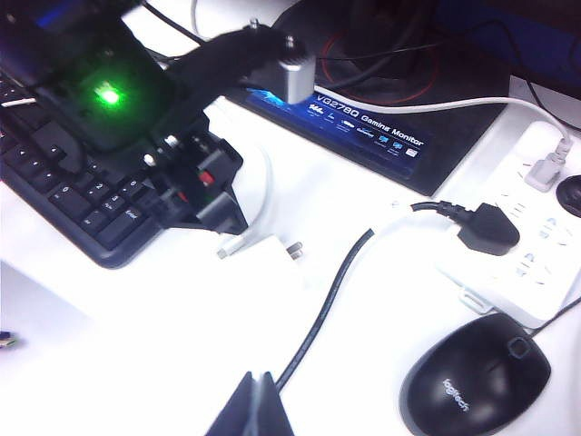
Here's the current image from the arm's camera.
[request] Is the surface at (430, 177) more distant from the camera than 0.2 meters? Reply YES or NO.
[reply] YES
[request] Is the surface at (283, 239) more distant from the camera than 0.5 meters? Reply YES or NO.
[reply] NO
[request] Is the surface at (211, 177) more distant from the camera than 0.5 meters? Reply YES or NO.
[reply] NO
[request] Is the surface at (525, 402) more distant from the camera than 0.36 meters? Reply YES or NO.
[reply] NO
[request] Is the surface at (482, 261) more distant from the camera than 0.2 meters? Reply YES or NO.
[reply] YES
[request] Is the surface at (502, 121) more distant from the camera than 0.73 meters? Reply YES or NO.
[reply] NO
